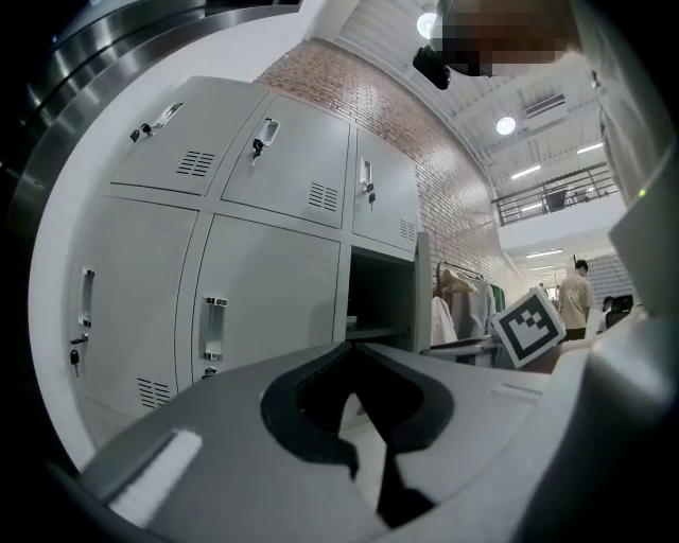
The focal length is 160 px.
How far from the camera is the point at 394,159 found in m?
0.506

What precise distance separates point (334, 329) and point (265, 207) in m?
0.276

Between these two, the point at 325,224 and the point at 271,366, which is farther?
the point at 325,224

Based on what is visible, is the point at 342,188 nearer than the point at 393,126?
Yes

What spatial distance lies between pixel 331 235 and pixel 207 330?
0.954 feet

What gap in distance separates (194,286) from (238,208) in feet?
0.505

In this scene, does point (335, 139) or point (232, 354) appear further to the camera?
point (335, 139)

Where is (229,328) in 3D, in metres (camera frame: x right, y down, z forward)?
(-0.182, 0.100, 0.223)

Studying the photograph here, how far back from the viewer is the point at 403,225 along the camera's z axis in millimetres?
465

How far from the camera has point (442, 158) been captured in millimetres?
1346

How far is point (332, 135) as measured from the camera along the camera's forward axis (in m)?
0.386

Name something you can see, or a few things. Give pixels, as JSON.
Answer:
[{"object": "open door", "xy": [423, 293]}]

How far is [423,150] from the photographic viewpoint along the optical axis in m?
1.191

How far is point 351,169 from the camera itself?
398 millimetres

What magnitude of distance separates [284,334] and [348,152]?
1.605ft

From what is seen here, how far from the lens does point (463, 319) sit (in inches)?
32.21

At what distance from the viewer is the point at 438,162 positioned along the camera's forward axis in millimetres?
1277

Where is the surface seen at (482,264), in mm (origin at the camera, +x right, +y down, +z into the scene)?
(1606, -33, 1479)
